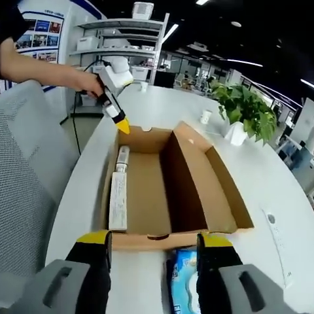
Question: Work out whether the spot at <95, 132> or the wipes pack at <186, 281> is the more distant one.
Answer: The spot at <95, 132>

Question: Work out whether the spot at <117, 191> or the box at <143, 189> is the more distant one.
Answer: The box at <143, 189>

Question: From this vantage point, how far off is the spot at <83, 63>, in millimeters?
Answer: About 2051 millimeters

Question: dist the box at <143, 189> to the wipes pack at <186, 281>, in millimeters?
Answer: About 219 millimeters

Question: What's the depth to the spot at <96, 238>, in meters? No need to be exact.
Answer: About 0.08 meters

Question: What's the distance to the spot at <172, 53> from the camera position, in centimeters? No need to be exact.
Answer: About 503 centimeters

